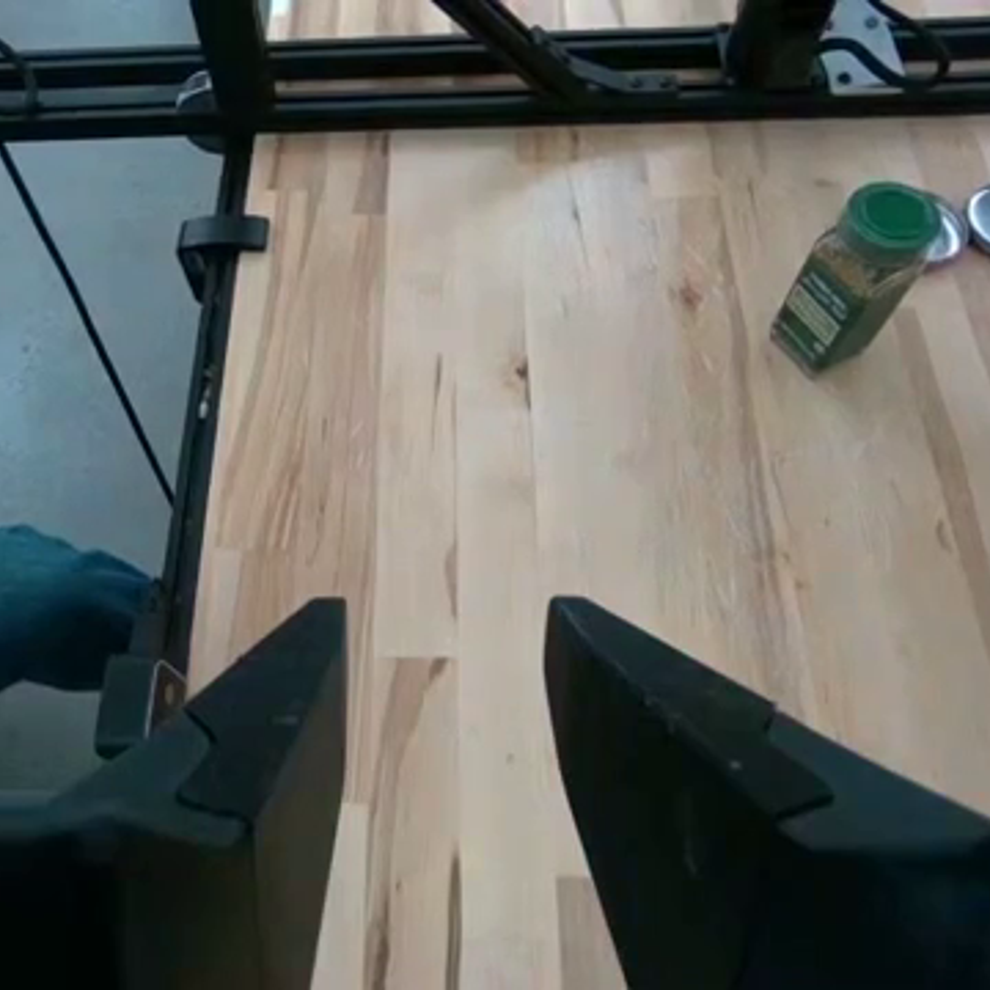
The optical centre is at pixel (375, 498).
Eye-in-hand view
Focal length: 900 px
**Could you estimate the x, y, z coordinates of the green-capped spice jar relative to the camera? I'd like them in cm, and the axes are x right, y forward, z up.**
(24.6, 44.0, 11.6)

